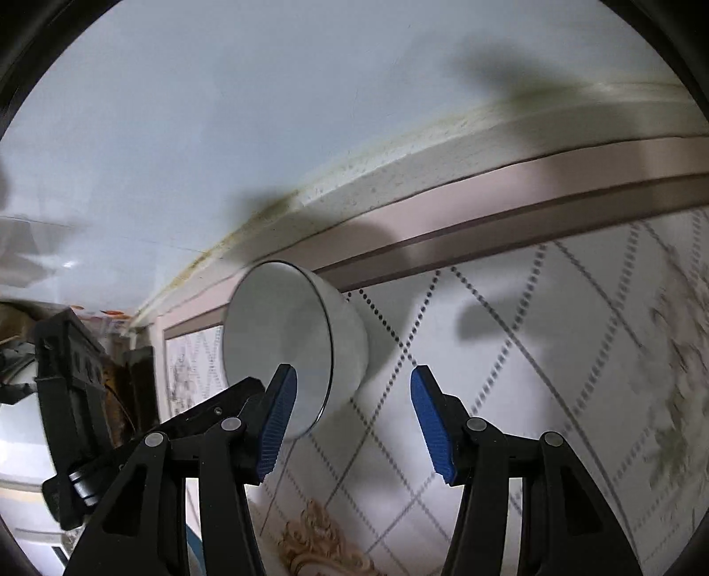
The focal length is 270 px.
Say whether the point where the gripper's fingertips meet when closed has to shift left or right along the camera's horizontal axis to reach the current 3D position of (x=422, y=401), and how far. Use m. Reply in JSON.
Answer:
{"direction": "right", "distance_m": 0.026}

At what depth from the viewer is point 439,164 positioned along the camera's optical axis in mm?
134

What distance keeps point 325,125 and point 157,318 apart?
552 millimetres

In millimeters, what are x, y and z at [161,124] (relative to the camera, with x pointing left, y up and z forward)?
(90, 83, 84)

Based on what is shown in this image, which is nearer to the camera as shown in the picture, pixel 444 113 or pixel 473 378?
pixel 444 113

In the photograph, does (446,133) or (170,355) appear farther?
(170,355)

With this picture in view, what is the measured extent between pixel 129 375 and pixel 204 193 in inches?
25.59

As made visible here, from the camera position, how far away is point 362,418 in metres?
0.17

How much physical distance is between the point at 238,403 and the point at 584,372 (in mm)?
202

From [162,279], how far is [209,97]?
0.29 m

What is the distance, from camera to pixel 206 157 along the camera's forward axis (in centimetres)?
11.9

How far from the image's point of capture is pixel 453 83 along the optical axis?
8.8 centimetres

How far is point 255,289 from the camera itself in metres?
0.18

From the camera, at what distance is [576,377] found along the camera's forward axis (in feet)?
0.33

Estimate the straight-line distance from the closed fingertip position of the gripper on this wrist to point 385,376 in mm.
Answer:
44

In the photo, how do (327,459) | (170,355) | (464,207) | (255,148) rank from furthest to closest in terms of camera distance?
(170,355), (327,459), (464,207), (255,148)

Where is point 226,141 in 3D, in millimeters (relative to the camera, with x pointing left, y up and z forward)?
(65, 81, 112)

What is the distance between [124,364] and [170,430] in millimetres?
705

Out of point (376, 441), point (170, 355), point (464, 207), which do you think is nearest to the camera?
point (464, 207)

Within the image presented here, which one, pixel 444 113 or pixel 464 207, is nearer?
pixel 444 113

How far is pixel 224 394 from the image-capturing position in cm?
15.7

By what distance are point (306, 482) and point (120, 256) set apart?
28.2 centimetres

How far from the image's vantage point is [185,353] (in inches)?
14.54

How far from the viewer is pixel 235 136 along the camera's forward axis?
0.11 meters

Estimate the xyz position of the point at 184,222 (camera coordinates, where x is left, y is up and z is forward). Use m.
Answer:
(0.133, 0.062, 0.180)

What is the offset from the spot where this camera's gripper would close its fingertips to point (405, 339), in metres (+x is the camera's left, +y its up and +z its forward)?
(-0.030, 0.014, 0.033)

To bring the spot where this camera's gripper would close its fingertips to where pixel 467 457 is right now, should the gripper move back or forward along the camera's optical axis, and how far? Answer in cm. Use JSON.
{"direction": "back", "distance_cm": 6.4}
